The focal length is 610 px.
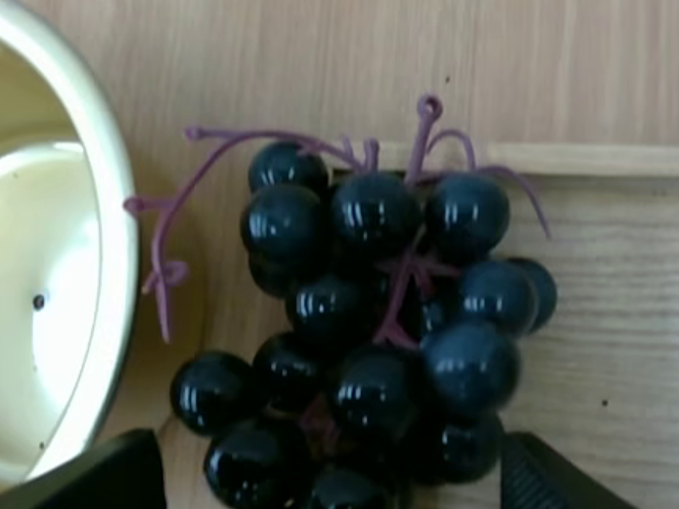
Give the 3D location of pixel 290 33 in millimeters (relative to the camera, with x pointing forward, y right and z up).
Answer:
(220, -16, 77)

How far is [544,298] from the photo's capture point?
0.492ft

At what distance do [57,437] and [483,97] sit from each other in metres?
0.152

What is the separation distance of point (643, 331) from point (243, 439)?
0.109m

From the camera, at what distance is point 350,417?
127 mm

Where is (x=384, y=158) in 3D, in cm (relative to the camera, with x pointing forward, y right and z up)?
(17.4, 1.3, 2.7)

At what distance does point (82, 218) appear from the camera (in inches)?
9.00

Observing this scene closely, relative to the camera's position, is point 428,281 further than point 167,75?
No

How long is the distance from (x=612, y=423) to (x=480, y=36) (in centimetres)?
12.7

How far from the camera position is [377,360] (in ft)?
0.422

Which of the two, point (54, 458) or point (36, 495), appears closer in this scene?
point (36, 495)

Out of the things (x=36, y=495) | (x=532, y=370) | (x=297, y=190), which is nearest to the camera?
(x=36, y=495)

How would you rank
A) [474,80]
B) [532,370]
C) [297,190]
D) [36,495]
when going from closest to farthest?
[36,495], [297,190], [532,370], [474,80]

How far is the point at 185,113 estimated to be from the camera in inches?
8.94

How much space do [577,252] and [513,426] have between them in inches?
2.07

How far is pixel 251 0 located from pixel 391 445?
170mm

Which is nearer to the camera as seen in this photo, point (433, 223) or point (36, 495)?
point (36, 495)

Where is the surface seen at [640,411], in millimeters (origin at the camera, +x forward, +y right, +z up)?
(155, 81, -42)

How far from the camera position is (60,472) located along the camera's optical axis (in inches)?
3.71

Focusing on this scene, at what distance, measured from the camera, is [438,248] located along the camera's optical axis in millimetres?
146

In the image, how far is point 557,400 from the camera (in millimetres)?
162

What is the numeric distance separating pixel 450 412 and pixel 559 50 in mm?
125

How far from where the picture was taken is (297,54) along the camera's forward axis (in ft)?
0.713
